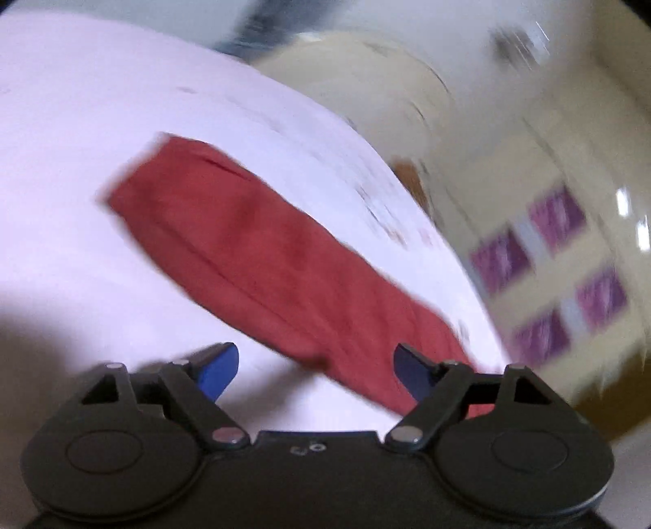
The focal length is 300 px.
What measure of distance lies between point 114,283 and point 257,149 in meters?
0.207

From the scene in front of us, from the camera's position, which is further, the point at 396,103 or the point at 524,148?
the point at 524,148

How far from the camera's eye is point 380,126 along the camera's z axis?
1.192 meters

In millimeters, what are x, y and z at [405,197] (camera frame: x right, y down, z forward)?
(167, -147, 549)

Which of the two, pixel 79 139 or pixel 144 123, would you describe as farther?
pixel 144 123

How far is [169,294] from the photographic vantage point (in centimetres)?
12.3

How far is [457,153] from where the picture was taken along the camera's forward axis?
1.707 metres

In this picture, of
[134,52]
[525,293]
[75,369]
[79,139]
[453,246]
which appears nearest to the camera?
[75,369]

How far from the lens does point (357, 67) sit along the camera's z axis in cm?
84.8

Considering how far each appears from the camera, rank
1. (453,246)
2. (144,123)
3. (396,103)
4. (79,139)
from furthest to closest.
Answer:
1. (453,246)
2. (396,103)
3. (144,123)
4. (79,139)

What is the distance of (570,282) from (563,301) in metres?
0.146

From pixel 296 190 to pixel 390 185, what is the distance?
0.294 meters

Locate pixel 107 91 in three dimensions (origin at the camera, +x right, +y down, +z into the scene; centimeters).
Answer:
(-17.2, -15.0, 17.0)

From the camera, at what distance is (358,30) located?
0.721 metres

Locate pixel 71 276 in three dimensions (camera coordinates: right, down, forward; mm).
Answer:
(-97, 1, 91)

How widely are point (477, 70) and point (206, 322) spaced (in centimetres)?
162.5

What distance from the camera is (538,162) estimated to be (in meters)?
1.645

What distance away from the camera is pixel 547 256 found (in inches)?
66.78

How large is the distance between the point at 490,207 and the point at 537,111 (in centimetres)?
88.2

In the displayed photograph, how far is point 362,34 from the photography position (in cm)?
73.1

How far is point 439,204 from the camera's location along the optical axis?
2193mm

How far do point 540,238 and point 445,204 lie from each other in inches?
31.05

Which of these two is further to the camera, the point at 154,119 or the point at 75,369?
the point at 154,119
